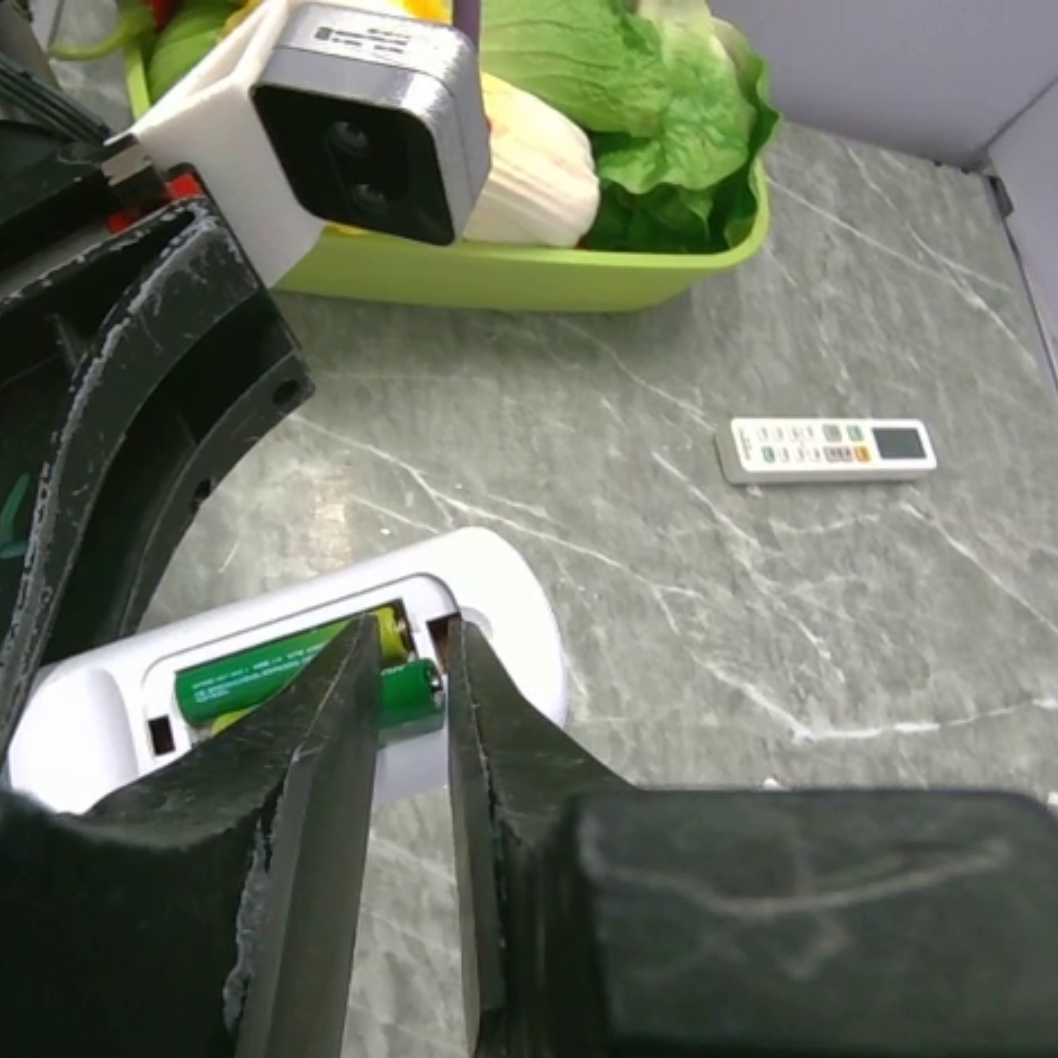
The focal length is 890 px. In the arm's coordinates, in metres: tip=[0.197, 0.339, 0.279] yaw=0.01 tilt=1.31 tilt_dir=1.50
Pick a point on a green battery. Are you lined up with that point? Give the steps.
Green battery: at (232, 685)
Spot straight below the gripper: (400, 656)
Error right in the picture ≈ -0.028 m
Error up in the picture ≈ -0.005 m
Picture right, in the arm's axes = (cos(yaw), sin(yaw)) = (cos(0.01), sin(0.01)) = (1.000, 0.010)
Picture up, in the arm's axes = (-sin(yaw), cos(yaw)) = (-0.010, 1.000)
Move = error right × picture right + error up × picture up = -0.028 × (1.000, 0.010) + (-0.005) × (-0.010, 1.000) = (-0.028, -0.005) m
Goal = tip + move = (0.197, 0.339) + (-0.028, -0.005) = (0.169, 0.334) m
Length of the move = √((-0.028)² + (-0.005)²) = 0.028 m
Lined up (within 0.02 m)? 0.028 ≥ 0.02, so no
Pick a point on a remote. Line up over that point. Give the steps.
Remote: at (764, 449)
Spot straight below the gripper: (400, 656)
Error right in the picture ≈ 0.276 m
Error up in the picture ≈ 0.217 m
Picture right, in the arm's axes = (cos(yaw), sin(yaw)) = (cos(0.01), sin(0.01)) = (1.000, 0.010)
Picture up, in the arm's axes = (-sin(yaw), cos(yaw)) = (-0.010, 1.000)
Move = error right × picture right + error up × picture up = 0.276 × (1.000, 0.010) + 0.217 × (-0.010, 1.000) = (0.274, 0.220) m
Goal = tip + move = (0.197, 0.339) + (0.274, 0.220) = (0.471, 0.559) m
Length of the move = √(0.274² + 0.220²) = 0.351 m
Already lined up (within 0.02 m)? 0.351 ≥ 0.02, so no
